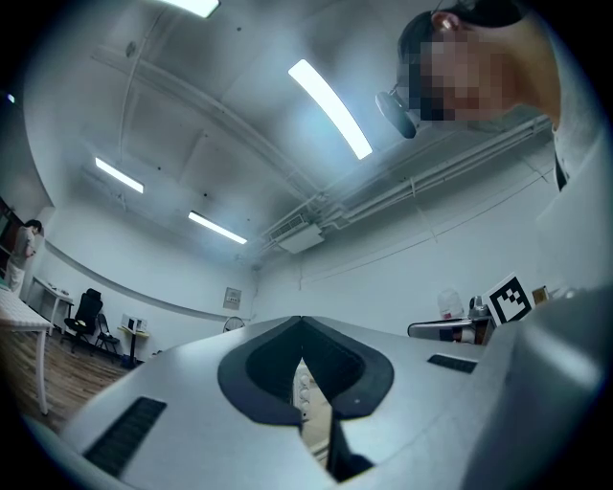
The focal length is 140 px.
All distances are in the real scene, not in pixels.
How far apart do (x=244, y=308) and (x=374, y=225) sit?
4.083 m

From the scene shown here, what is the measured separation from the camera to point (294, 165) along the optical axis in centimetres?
220.5

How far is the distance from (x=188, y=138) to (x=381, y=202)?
10.977 ft

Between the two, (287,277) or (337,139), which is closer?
(337,139)

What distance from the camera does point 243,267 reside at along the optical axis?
4376 mm

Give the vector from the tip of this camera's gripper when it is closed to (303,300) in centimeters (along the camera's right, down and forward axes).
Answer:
(-4.0, 116.6, 292.7)

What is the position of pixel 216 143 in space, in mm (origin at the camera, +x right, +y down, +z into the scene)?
(-1389, -1614, 1798)

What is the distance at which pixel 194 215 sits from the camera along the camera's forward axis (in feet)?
7.228

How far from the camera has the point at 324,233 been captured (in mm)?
3027

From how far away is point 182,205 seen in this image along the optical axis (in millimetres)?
2616

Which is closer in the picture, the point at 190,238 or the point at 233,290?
the point at 190,238

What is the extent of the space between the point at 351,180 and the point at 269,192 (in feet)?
5.287

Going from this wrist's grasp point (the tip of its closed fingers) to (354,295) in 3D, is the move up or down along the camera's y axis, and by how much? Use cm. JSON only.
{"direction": "down", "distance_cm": 83.0}

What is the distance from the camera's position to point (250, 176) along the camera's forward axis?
2.398 meters

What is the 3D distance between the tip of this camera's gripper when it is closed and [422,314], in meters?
2.369

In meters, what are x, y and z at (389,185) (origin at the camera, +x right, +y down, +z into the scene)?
(1.783, -1.253, 2.657)

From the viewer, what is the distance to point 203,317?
2.995 m

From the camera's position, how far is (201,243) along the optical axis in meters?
3.501

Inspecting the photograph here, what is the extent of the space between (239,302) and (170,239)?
101.03 inches

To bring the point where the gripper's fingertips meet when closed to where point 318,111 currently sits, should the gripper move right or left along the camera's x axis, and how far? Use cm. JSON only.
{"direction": "right", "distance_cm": 18.8}

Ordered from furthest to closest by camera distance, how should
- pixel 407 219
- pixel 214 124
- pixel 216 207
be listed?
pixel 216 207 → pixel 407 219 → pixel 214 124

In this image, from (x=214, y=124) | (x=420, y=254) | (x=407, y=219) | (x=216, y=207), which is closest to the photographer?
(x=214, y=124)

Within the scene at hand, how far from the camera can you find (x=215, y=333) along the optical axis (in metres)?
3.039

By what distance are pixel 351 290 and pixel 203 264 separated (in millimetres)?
3716

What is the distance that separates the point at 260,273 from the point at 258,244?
4.062ft

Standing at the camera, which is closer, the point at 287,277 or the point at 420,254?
the point at 420,254

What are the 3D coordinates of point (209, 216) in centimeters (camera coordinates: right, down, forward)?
(-224.5, -65.7, 301.1)
